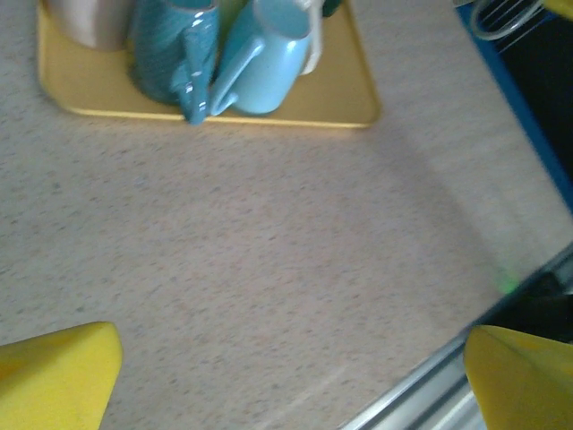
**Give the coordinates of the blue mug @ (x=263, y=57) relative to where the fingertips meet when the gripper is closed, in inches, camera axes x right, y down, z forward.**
(-0.9, -6.9, 8.6)

